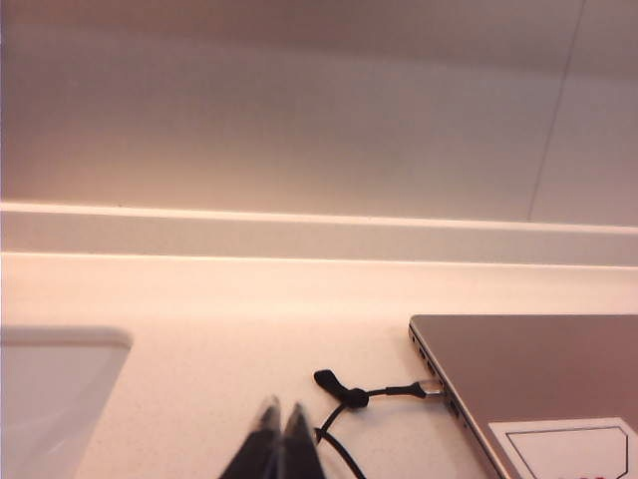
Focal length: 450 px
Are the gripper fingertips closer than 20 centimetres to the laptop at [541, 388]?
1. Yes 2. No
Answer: 2
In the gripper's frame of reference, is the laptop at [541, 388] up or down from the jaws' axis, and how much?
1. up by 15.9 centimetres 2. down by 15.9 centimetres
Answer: 2
